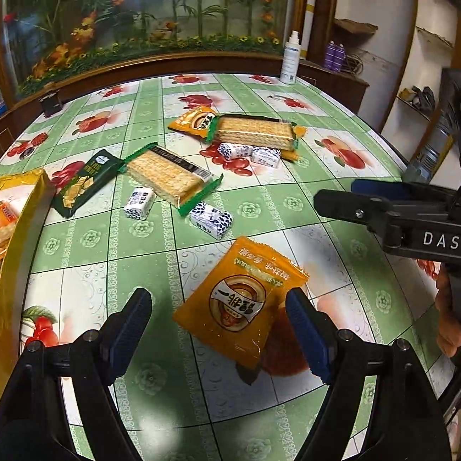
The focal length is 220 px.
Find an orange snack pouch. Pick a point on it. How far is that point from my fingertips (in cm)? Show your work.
Where the fingertips would meet: pixel (217, 289), depth ~ 13.1 cm
Orange snack pouch: pixel (231, 311), depth ~ 14.0 cm
Ahead = object depth - fingertip depth = 14.0 - 13.1 = 0.9 cm
Right of the fingertips ~ 1.0 cm
Down from the fingertips ~ 1.8 cm
Total distance = sqrt(ahead**2 + right**2 + down**2) = sqrt(0.9**2 + 1.0**2 + 1.8**2) = 2.2 cm
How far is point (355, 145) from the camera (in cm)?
30.7
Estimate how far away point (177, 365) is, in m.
0.12
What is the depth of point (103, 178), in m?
0.21
